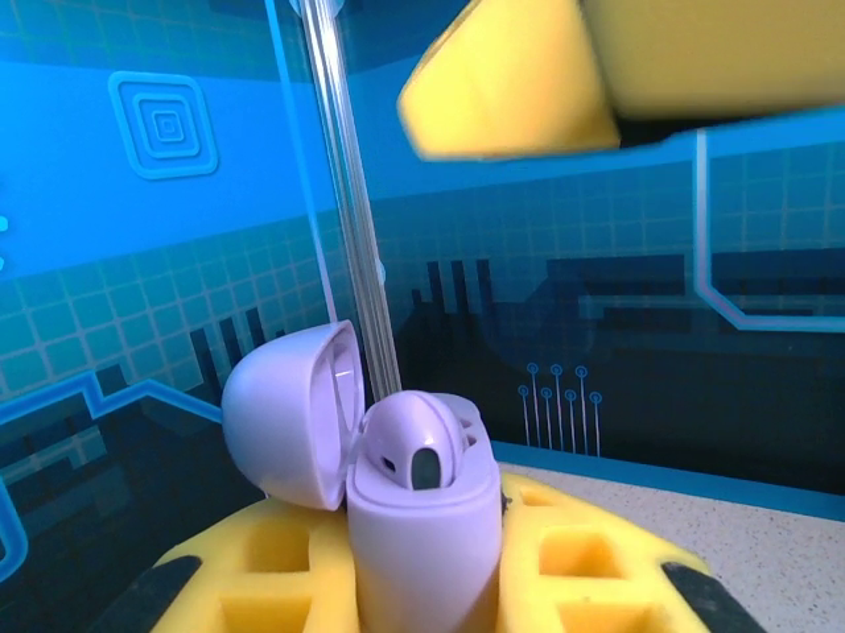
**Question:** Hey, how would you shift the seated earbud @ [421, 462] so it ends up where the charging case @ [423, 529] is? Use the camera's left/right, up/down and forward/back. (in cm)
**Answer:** right 0.0cm, down 0.6cm, back 0.5cm

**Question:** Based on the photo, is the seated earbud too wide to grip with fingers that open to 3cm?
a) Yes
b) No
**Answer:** b

